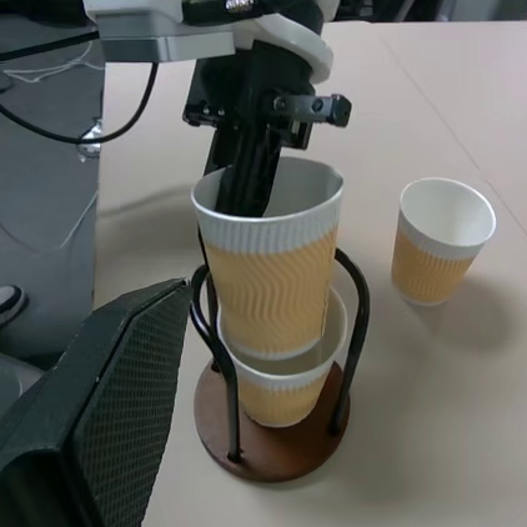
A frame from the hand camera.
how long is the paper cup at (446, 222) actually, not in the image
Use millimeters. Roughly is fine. approx. 99mm
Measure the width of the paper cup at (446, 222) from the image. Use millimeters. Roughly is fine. approx. 64mm
